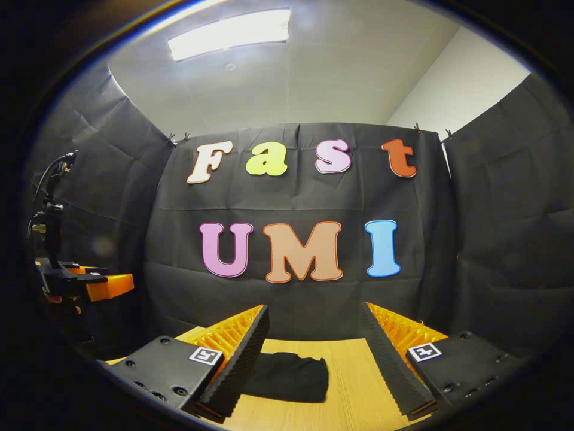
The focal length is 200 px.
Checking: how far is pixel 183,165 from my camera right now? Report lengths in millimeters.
approx. 1136 mm
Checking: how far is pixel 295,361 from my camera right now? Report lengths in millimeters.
approx. 513 mm
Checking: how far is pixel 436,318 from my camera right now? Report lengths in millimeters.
approx. 651 mm
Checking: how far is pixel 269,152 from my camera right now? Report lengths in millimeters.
approx. 1087 mm
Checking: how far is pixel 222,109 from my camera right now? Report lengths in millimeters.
approx. 2042 mm
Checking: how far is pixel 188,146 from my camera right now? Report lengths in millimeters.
approx. 1197 mm
